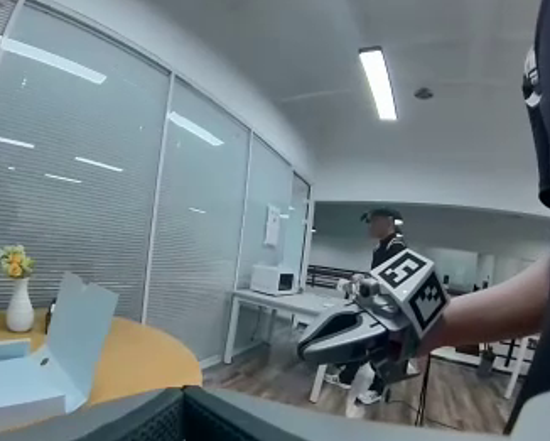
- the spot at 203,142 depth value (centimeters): 198.5
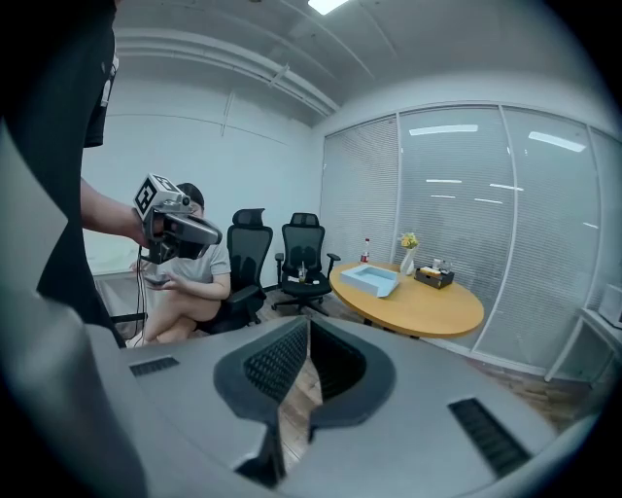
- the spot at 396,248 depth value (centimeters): 140.2
